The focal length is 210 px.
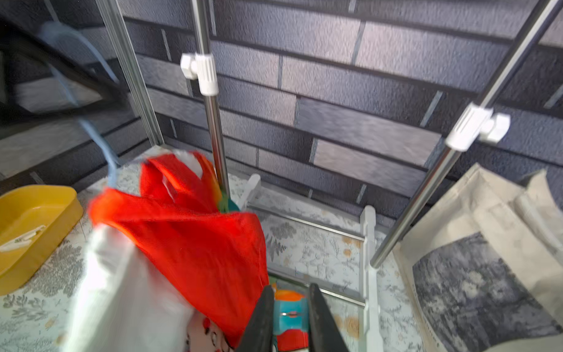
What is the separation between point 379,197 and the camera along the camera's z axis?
1.987 feet

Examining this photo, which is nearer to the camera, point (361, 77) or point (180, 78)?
point (361, 77)

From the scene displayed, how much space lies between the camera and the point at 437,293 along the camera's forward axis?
379mm

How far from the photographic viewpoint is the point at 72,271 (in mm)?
474

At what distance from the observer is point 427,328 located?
1.296ft

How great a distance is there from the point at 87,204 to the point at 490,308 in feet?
3.094

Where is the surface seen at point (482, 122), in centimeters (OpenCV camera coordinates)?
(24.5, -6.1, 24.4)

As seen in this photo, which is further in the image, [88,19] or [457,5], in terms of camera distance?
[88,19]

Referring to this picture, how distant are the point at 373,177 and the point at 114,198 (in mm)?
570

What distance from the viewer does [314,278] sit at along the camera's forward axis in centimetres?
49.7

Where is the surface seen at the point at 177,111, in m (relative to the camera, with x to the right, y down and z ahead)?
(-0.368, -0.213, 0.745)

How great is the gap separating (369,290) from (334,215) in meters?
0.233

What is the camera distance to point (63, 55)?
15.3 cm

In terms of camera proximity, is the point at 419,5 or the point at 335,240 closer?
the point at 419,5

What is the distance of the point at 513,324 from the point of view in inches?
11.29

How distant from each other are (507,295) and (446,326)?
10.4 cm

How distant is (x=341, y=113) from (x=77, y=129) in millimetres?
752

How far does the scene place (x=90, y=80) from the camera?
166 mm

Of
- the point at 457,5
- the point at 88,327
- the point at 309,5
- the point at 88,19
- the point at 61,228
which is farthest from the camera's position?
the point at 88,19

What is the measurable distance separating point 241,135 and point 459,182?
57.9 centimetres

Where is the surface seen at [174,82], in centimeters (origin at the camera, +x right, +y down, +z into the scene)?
(-34.1, -27.8, 67.8)

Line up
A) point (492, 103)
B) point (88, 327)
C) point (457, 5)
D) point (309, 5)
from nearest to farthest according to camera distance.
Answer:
point (88, 327), point (492, 103), point (457, 5), point (309, 5)

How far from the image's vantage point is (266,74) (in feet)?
1.779
